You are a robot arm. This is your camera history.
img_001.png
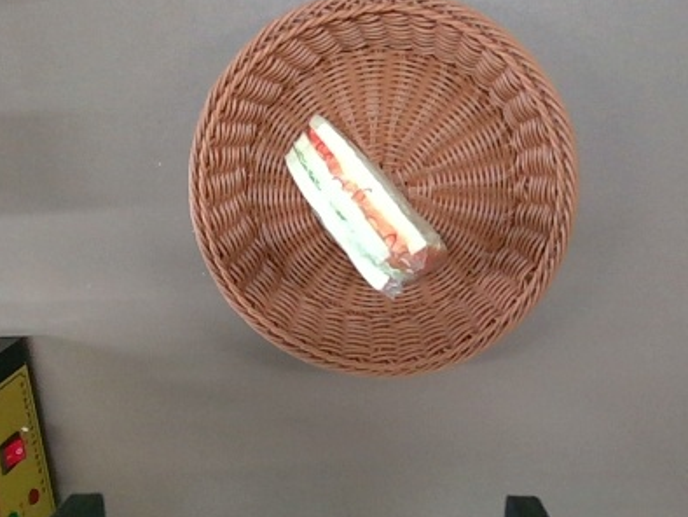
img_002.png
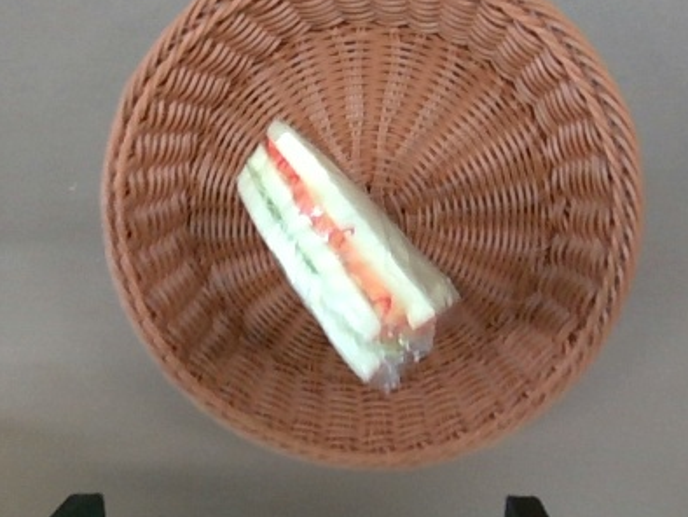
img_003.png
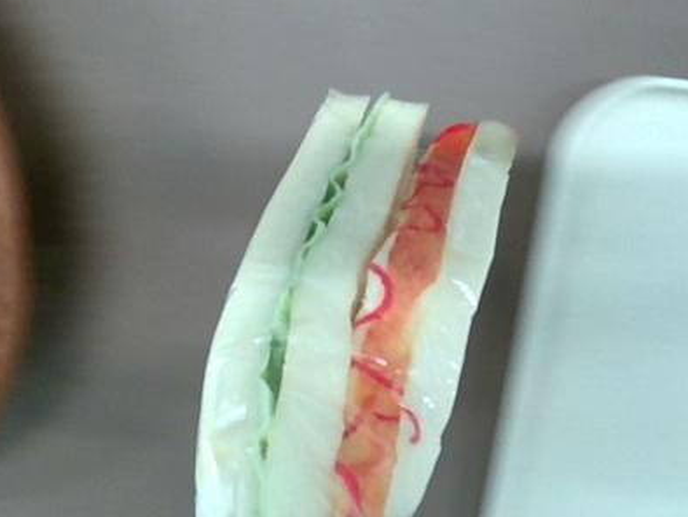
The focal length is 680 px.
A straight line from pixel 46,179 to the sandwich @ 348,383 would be 0.230 metres long.
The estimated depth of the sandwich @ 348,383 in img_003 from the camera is 0.111 metres.
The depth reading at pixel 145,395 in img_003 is 0.322 metres.
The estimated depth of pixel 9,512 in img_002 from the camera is 0.497 metres.
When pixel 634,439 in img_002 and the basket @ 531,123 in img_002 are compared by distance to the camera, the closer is the basket @ 531,123 in img_002.
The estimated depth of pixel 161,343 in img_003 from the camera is 0.313 metres.
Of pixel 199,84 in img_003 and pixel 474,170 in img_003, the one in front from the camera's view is pixel 474,170 in img_003.
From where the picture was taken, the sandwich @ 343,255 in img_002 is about 0.322 metres away.
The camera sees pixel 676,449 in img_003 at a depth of 0.305 metres.
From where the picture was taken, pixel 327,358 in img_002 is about 0.433 metres away.
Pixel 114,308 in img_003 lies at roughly 0.309 metres from the camera.
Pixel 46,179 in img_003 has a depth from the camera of 0.294 metres.
